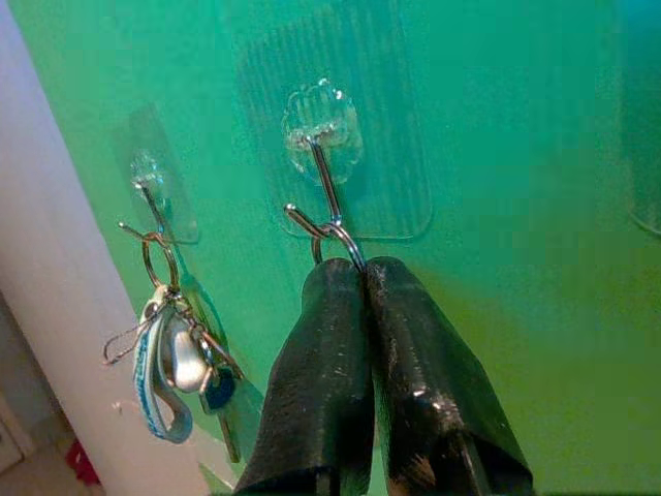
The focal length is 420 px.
(1) Depth to the surface at [510, 157], please. No need to be exact.
Solution: I'd estimate 77 mm.
(2) Not the pixel distance, the real one: how far is the surface at [260, 258] from the surface at [604, 205]? No need to be exact.
Solution: I'd say 95 mm.
(3) What depth does the camera see the surface at [455, 89] at? No need to be exact.
Solution: The depth is 79 mm.
